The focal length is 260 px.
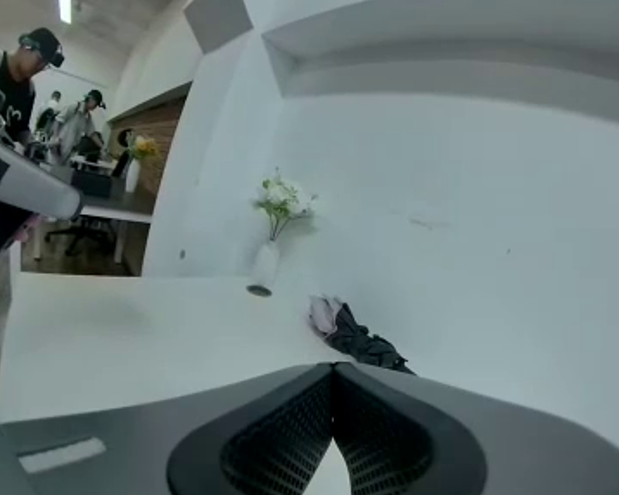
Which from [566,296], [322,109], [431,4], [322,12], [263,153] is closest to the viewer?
[566,296]

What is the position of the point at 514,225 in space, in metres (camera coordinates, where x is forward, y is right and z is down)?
(0.368, 0.348, -0.034)

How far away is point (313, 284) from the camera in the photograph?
2.154 ft

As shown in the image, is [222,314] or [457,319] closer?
[457,319]

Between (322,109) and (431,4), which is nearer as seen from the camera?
(431,4)

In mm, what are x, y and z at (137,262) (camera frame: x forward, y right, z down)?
(1929, -1392, 127)

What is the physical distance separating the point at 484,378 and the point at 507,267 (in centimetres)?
20.4

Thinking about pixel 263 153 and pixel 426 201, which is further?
pixel 263 153

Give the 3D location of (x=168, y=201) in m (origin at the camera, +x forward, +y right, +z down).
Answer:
(0.890, -0.515, -0.163)

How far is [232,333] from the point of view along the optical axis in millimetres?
460

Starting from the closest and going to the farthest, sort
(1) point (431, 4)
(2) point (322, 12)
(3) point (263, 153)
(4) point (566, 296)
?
(4) point (566, 296)
(1) point (431, 4)
(2) point (322, 12)
(3) point (263, 153)

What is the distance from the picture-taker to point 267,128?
80.3cm

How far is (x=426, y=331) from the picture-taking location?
1.524ft

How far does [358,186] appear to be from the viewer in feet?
1.915

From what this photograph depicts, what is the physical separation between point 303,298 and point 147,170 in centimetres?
165.5

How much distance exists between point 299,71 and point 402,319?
794mm

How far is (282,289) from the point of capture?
719 millimetres

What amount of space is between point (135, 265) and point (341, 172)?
204.3cm

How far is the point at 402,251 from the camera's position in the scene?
1.665 feet

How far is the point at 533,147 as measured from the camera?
1.121 ft

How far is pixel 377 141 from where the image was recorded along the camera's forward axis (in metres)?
0.555

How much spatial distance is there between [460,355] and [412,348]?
96 millimetres

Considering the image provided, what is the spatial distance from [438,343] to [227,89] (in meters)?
0.854
